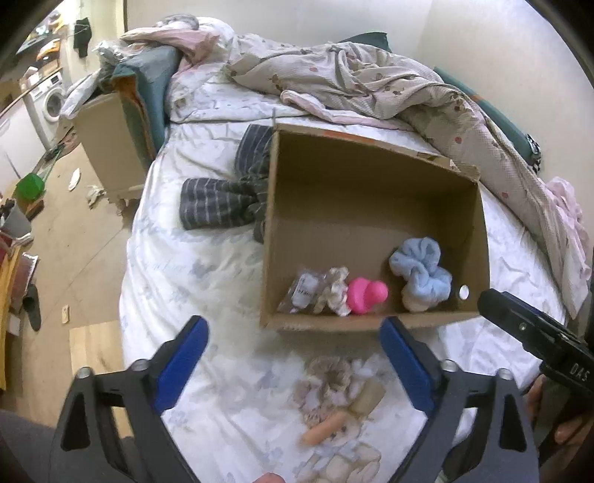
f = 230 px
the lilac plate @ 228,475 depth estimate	not in frame
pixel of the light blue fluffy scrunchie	421,277
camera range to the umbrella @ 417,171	not in view
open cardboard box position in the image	375,175
